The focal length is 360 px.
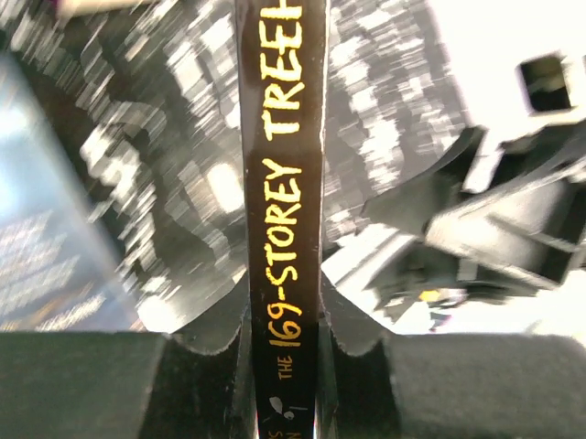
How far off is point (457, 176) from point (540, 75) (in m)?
0.088

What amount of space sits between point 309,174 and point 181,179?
0.267 metres

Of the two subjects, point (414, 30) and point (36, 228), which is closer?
point (36, 228)

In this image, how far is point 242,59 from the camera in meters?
0.062

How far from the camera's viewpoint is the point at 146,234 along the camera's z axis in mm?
293

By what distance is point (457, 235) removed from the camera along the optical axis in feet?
0.606

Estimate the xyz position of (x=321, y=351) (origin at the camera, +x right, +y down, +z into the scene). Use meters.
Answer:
(0.006, 0.030, 0.082)

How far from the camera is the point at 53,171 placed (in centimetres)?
24.1

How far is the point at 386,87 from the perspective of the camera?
0.495 m

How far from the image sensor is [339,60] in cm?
44.4

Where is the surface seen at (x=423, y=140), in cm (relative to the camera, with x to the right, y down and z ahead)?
(19.5, -12.5, 53.7)

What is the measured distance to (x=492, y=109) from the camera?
0.606m

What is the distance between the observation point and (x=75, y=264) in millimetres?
243

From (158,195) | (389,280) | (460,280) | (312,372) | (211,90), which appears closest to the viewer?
(312,372)

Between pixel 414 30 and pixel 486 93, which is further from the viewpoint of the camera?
pixel 486 93

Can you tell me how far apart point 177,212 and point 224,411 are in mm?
267

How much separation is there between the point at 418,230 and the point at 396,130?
27.1 centimetres
